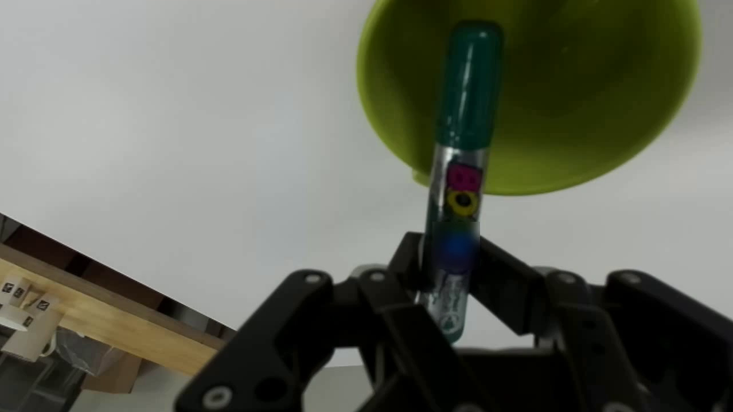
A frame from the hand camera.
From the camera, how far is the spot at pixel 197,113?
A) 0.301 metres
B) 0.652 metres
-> A)
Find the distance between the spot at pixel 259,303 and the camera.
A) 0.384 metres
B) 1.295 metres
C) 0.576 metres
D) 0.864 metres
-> C)
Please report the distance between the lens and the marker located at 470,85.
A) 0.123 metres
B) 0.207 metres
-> A)
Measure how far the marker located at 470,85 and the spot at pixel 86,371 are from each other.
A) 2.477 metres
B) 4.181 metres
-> A)
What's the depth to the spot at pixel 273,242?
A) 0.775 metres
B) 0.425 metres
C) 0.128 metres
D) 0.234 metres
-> B)
